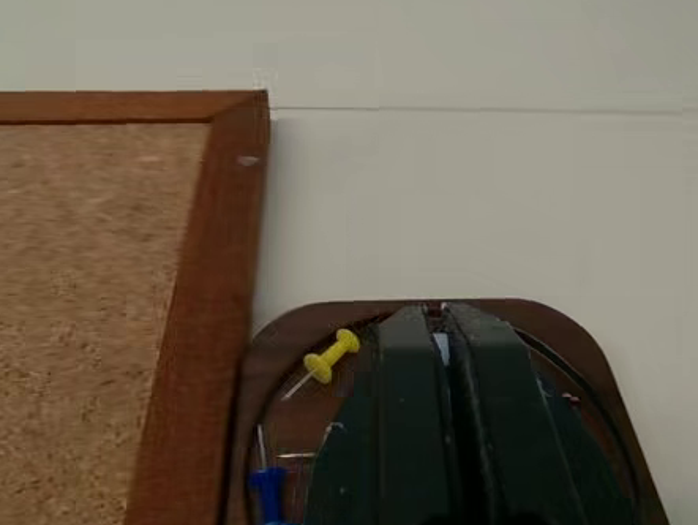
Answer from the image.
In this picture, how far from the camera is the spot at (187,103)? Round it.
22 cm.
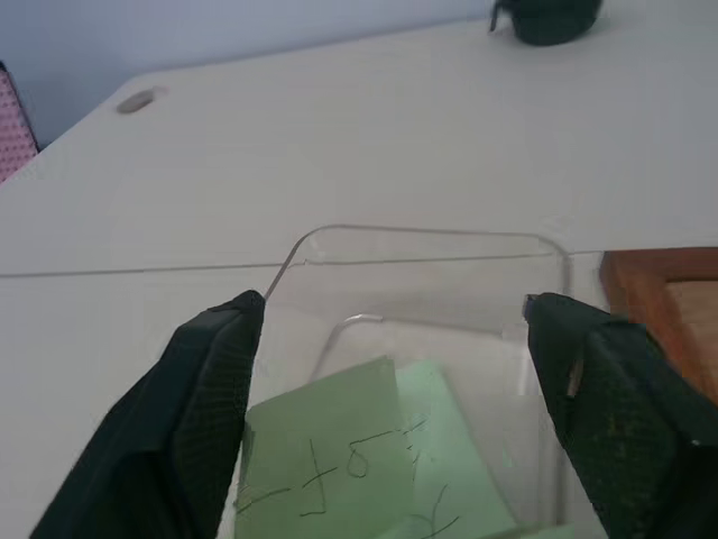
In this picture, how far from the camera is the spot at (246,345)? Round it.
9 cm.
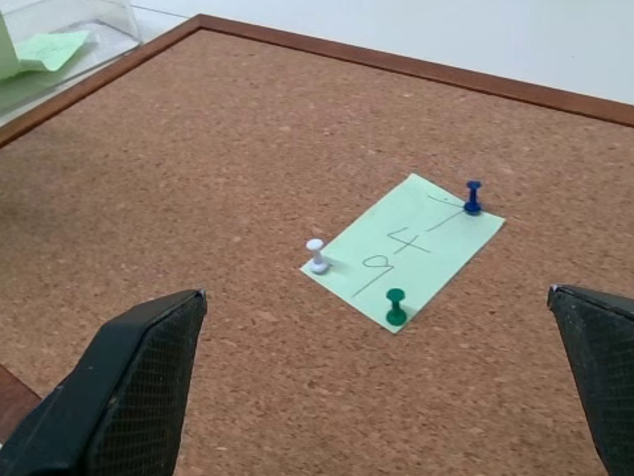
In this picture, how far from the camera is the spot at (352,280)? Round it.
21 cm.
